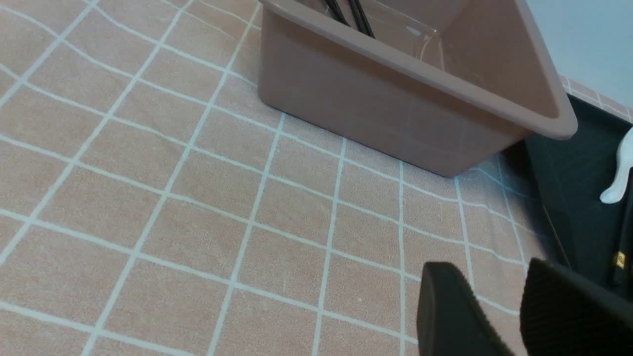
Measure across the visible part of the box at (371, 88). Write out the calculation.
Actual size ~ 20.7 cm
Opposite edges: (257, 88), (563, 88)
Size in pixels = 563 - 257 = 306 px
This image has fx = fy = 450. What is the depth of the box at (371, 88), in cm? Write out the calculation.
Depth = focal length * actual size / size in pixels = 450 * 20.7 / 306 = 30.4 cm
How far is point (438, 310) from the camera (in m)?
0.094
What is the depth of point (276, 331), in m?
0.211
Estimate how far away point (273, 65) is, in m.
0.275
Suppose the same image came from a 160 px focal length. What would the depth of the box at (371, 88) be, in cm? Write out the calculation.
Depth = focal length * actual size / size in pixels = 160 * 20.7 / 306 = 10.8 cm
